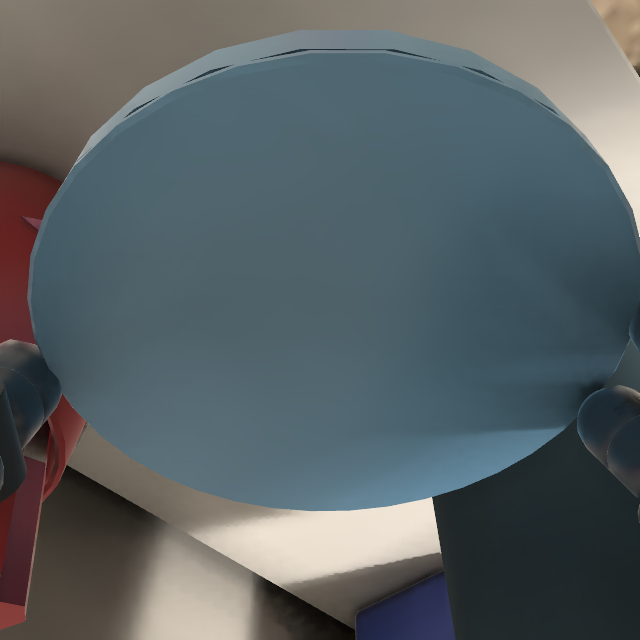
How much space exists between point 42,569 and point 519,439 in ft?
0.789

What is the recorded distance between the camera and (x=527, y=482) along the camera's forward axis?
0.169 m

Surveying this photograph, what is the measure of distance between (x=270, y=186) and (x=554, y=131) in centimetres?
4.4

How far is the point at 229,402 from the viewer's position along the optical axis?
13.3 centimetres

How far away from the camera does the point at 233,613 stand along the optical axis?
351 millimetres

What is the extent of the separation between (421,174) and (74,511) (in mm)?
285

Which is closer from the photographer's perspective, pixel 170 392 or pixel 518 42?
pixel 170 392

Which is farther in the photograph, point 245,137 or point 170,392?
point 170,392

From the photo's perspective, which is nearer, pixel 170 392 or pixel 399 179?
pixel 399 179

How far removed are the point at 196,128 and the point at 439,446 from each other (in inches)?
3.63

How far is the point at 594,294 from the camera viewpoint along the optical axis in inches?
4.51

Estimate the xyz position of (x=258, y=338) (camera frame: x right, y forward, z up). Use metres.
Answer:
(-0.012, 0.120, -0.004)

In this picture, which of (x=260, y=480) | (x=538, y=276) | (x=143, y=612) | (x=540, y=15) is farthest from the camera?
(x=143, y=612)

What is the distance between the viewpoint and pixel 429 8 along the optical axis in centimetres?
18.6

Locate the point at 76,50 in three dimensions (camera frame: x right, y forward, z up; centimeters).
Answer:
(-7.7, 19.4, 8.5)

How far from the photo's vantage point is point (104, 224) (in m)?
0.102

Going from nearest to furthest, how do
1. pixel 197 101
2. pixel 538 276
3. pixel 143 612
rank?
pixel 197 101
pixel 538 276
pixel 143 612

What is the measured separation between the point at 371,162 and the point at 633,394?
7.4 centimetres

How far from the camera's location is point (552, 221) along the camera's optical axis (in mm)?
103

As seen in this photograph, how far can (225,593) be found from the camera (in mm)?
355

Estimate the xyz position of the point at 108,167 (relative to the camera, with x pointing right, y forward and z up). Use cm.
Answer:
(-3.3, 9.5, 2.4)

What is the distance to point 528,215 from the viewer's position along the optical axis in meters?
0.102

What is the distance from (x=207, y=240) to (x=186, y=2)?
11.7 cm
